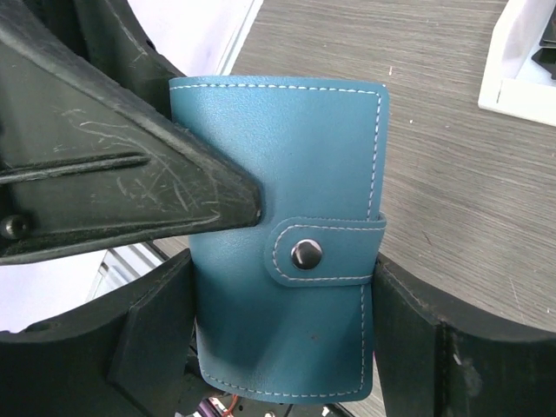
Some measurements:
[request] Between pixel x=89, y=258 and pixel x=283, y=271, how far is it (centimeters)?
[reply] I'd say 60 cm.
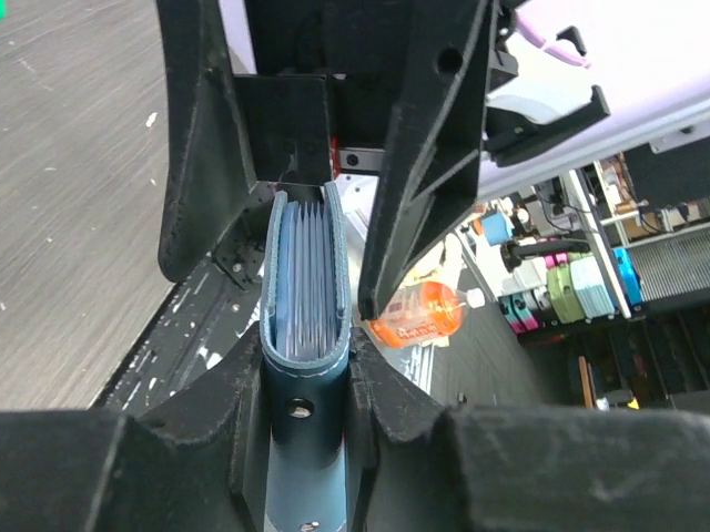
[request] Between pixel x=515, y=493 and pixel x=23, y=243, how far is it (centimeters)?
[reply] I'd say 49 cm.
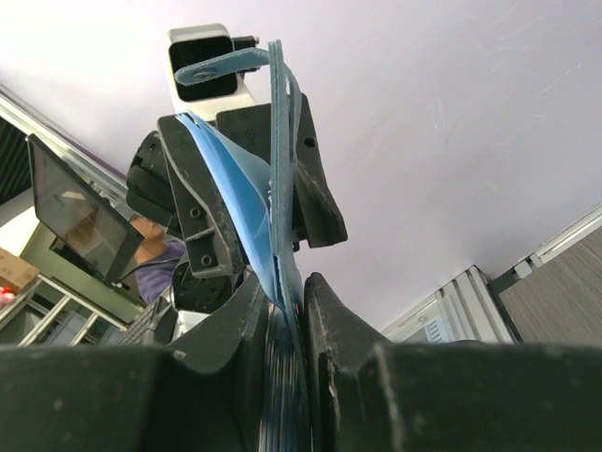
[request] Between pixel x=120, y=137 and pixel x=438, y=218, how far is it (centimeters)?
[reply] I'd say 55 cm.
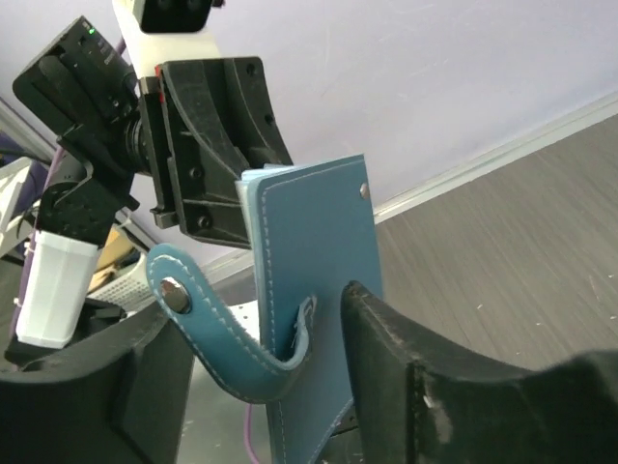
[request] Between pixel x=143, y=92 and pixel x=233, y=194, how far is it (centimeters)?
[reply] I'd say 7 cm.
